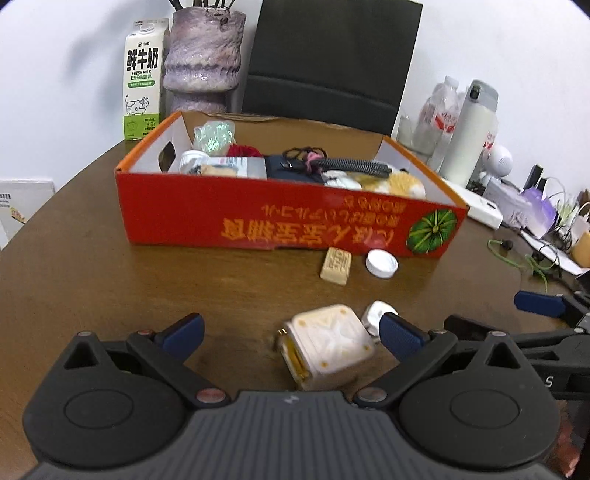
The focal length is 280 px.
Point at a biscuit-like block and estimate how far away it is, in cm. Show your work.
Position in the image: (336, 264)
Opposite edges: (324, 262), (349, 270)
Apparent span = √((349 − 324)² + (270 − 262)²) = 26 px
Real span ≈ 2.2 cm
Depth = focal length × real span ÷ apparent span = 280 × 2.2 ÷ 26 = 23.7 cm
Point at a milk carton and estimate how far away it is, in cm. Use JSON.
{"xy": [146, 44], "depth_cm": 32.1}
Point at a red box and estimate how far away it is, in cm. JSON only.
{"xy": [165, 209], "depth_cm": 19.6}
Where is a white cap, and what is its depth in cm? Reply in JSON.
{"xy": [382, 264], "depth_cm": 24.2}
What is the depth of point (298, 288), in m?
0.21
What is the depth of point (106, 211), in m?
0.25
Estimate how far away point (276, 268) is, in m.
0.23
